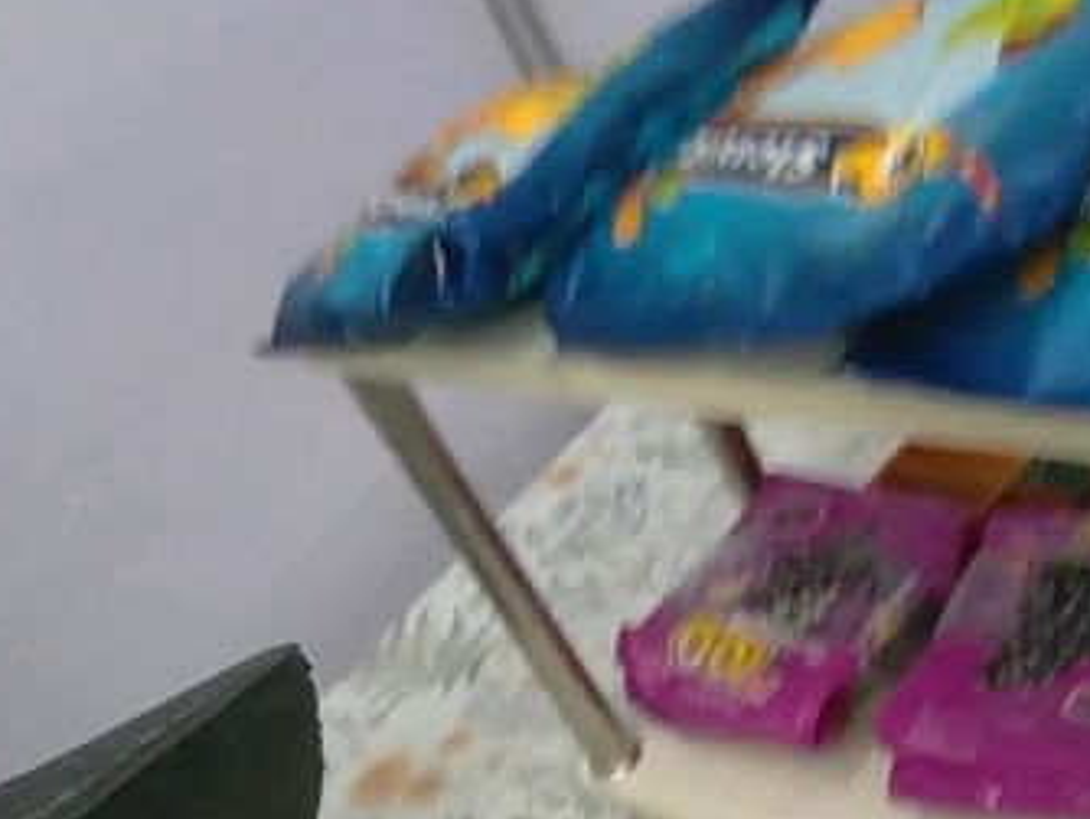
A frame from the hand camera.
Prompt: Would the magenta bag at 814,588 be on the left or right hand side of a person facing the camera head-on?
Response: left

Prompt: In an upside-down mirrored copy of this picture, flipped only top to bottom, which half holds the magenta bag at 814,588: right or left?
Response: right

